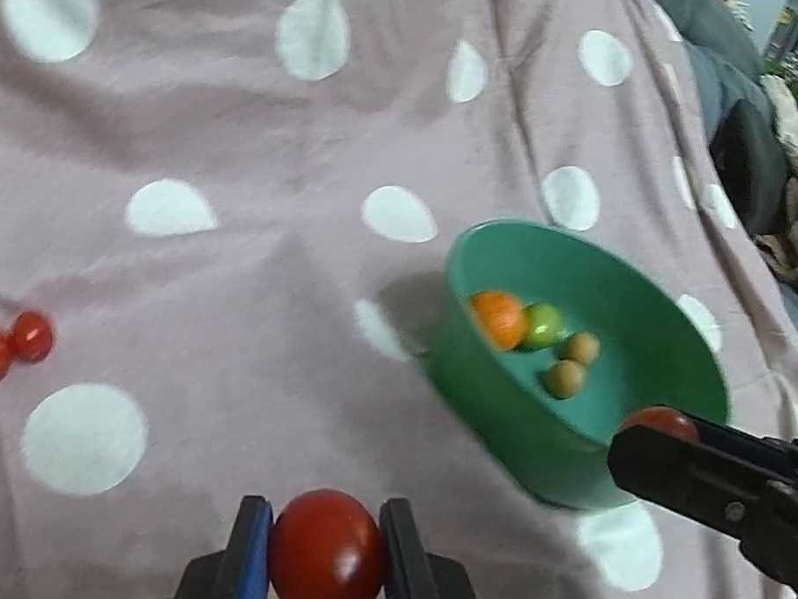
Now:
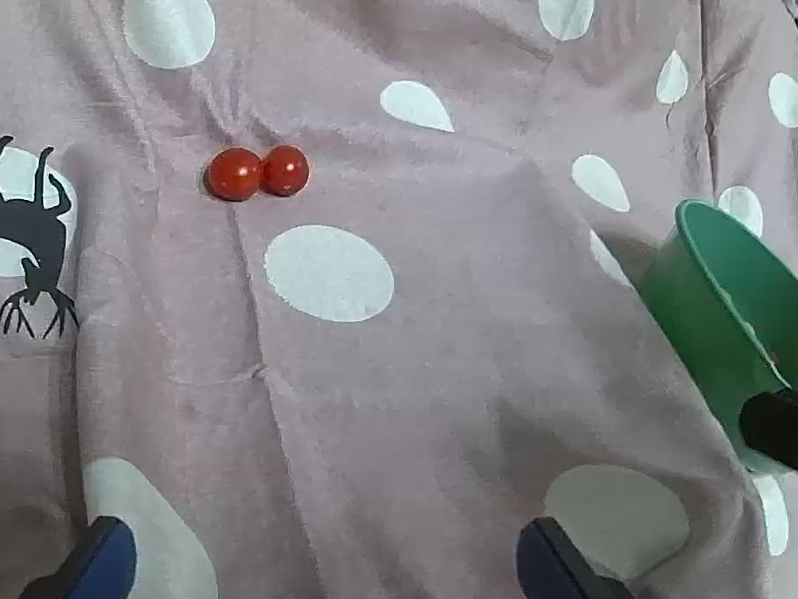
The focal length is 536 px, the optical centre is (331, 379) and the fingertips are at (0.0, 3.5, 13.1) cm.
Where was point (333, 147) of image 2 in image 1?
[76, 293]
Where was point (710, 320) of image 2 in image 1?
[491, 377]
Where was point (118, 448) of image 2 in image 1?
out of view
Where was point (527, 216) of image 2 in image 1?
[287, 305]
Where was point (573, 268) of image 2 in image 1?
[338, 354]
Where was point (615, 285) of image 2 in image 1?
[387, 361]
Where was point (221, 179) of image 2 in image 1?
out of view
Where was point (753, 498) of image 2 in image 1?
[577, 569]
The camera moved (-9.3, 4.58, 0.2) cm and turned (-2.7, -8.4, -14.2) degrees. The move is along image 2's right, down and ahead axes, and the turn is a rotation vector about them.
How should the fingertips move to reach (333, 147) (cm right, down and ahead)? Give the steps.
Match in image 1: (76, 293)
Lens distortion: too large to triangulate
Estimated depth ≈ 30.9 cm
Right of the camera ≈ 0.2 cm
Down from the camera ≈ -14.3 cm
From the fingertips = (right, down, depth) - fingertips = (0.2, -14.3, 30.9) - (0.0, 3.5, 13.1) = (0.2, -17.8, 17.8) cm
Between the fingers? no
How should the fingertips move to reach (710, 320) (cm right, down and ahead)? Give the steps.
Match in image 1: (491, 377)
Lens distortion: too large to triangulate
Estimated depth ≈ 23.4 cm
Right of the camera ≈ 20.3 cm
Down from the camera ≈ -3.2 cm
From the fingertips = (right, down, depth) - fingertips = (20.3, -3.2, 23.4) - (0.0, 3.5, 13.1) = (20.3, -6.7, 10.3) cm
Between the fingers? no
